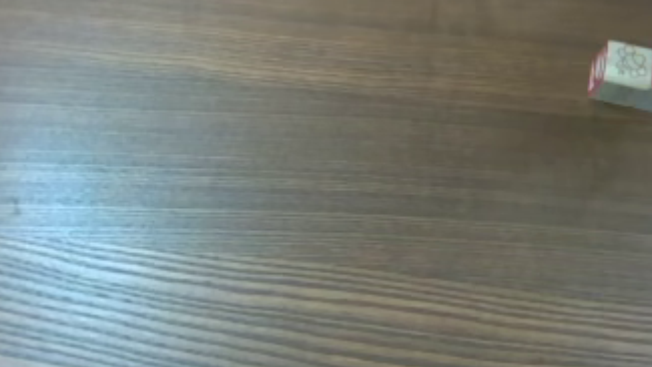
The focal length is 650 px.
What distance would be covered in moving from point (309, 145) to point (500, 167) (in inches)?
4.92

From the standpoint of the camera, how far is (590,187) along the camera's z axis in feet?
1.370

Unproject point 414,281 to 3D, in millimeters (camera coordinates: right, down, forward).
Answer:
(55, 61, 400)

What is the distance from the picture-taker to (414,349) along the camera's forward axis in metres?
0.388

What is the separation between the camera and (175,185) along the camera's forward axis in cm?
42.1

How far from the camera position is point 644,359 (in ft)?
1.261

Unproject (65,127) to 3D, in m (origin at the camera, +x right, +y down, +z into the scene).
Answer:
(-0.171, -0.037, 0.434)

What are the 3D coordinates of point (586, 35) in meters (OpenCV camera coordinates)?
(0.182, -0.103, 0.451)

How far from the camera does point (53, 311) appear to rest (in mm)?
398

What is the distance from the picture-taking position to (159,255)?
16.03 inches

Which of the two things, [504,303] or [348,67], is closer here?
[504,303]

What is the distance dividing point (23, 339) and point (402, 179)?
0.252m

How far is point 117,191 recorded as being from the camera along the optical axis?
420mm

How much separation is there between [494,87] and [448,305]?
5.98 inches

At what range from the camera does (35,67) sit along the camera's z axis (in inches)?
17.61

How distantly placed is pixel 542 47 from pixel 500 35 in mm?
30

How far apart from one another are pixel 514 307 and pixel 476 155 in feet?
0.331

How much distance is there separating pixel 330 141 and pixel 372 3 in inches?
4.25

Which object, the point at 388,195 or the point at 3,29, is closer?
the point at 388,195

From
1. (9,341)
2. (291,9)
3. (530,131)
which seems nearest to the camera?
(9,341)

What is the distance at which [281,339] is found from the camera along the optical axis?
1.282 ft

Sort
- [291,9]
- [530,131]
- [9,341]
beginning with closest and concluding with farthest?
[9,341]
[530,131]
[291,9]

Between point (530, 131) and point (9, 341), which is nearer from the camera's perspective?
point (9, 341)
